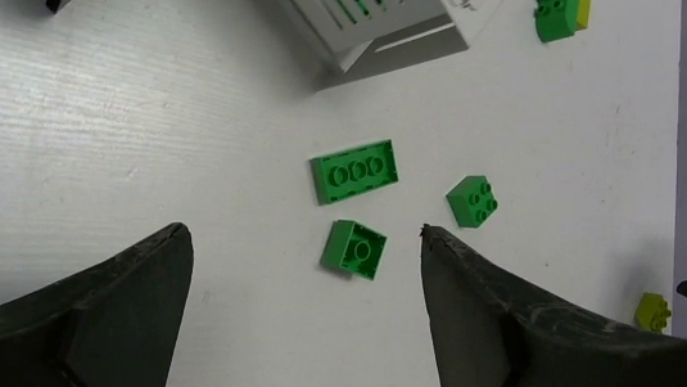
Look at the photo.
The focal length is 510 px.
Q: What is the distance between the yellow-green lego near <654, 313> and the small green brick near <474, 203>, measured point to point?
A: Roughly 14.4 inches in a straight line.
